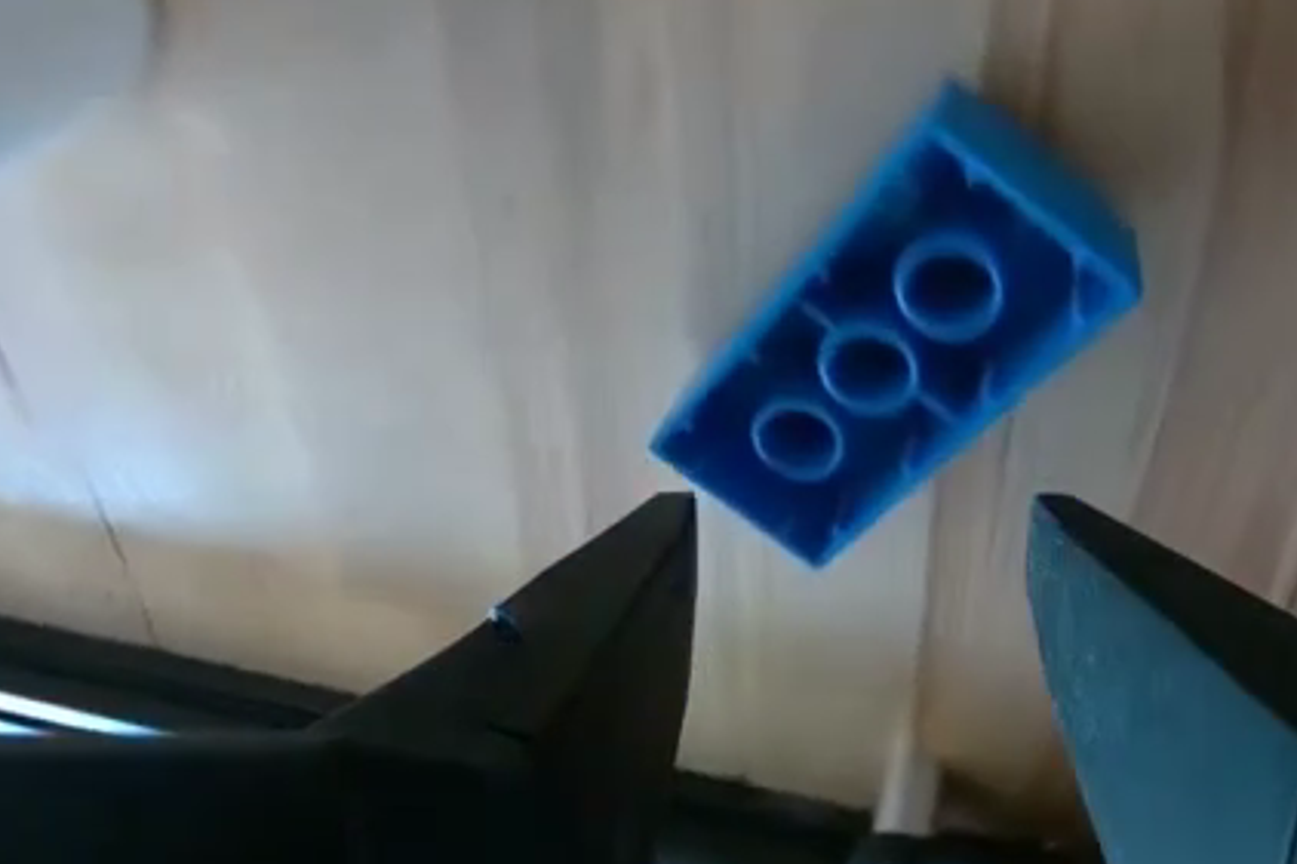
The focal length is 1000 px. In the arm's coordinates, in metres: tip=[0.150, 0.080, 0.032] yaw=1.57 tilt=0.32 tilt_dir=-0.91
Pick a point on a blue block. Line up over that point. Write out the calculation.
Blue block: pixel (969, 272)
Spot straight below the gripper: (916, 409)
Gap right in the image ≈ 0.005 m
Gap up in the image ≈ 0.019 m
Image right, in the arm's axes = (cos(yaw), sin(yaw)) = (cos(1.57), sin(1.57)) = (0.001, 1.000)
Image up, in the arm's axes = (-sin(yaw), cos(yaw)) = (-1.000, 0.001)
Move = gap right * image right + gap up * image up = 0.005 * (0.001, 1.000) + 0.019 * (-1.000, 0.001) = (-0.019, 0.005) m
Target = tip + move = (0.150, 0.080) + (-0.019, 0.005) = (0.131, 0.085) m
Distance to move = sqrt((-0.019)^2 + 0.005^2) = 0.01965 m
Already lined up (within 0.02 m)? 0.01965 < 0.02, so yes
